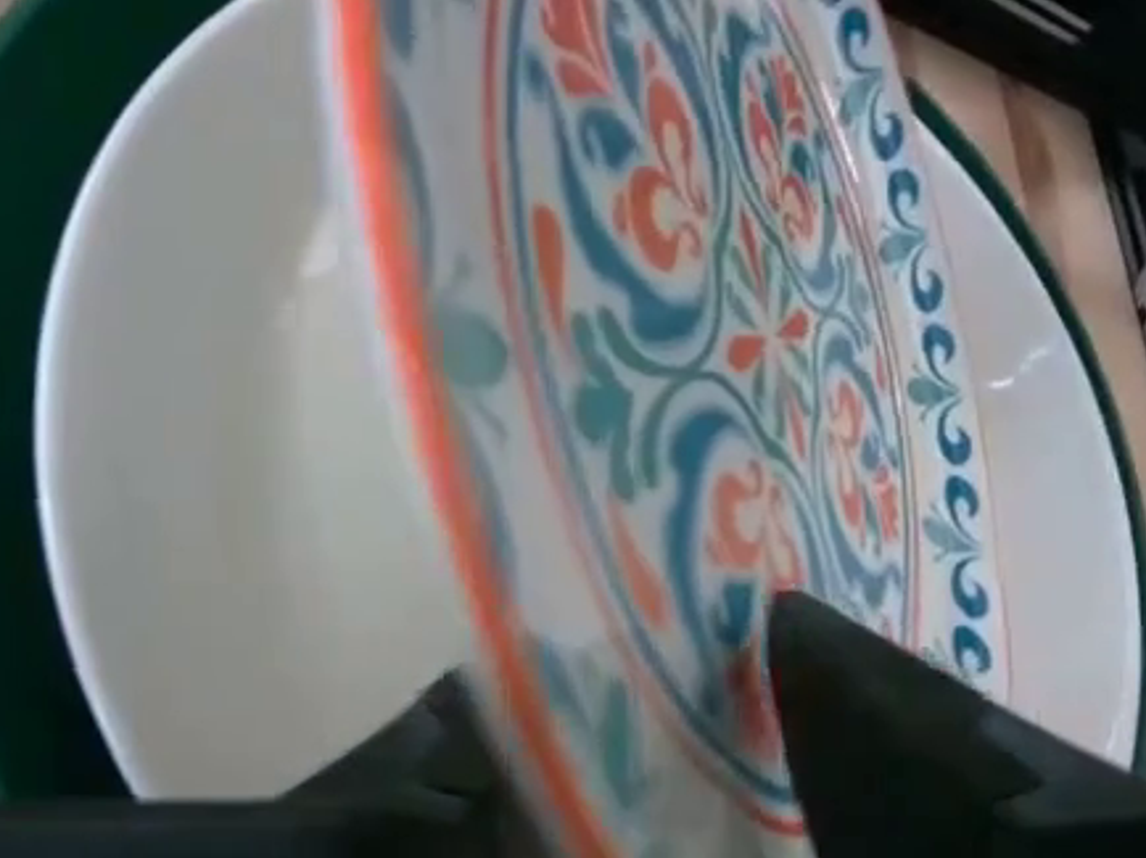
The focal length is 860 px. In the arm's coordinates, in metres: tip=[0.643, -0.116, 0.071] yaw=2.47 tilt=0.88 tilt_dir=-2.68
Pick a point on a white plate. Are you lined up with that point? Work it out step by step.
White plate: pixel (254, 640)
Where the gripper would land if lowered straight down: (678, 623)
Offset right in the image ≈ -0.048 m
Offset up in the image ≈ 0.000 m
Image right, in the arm's axes = (cos(yaw), sin(yaw)) = (cos(2.47), sin(2.47)) = (-0.783, 0.622)
Image up, in the arm's axes = (-sin(yaw), cos(yaw)) = (-0.622, -0.783)
Move = offset right × image right + offset up × image up = -0.048 × (-0.783, 0.622) + 0.000 × (-0.622, -0.783) = (0.038, -0.030) m
Target = tip + move = (0.643, -0.116) + (0.038, -0.030) = (0.681, -0.146) m
Length of the move = √(0.038² + (-0.030)²) = 0.048 m
Lined up (within 0.02 m)? 0.048 ≥ 0.02, so no
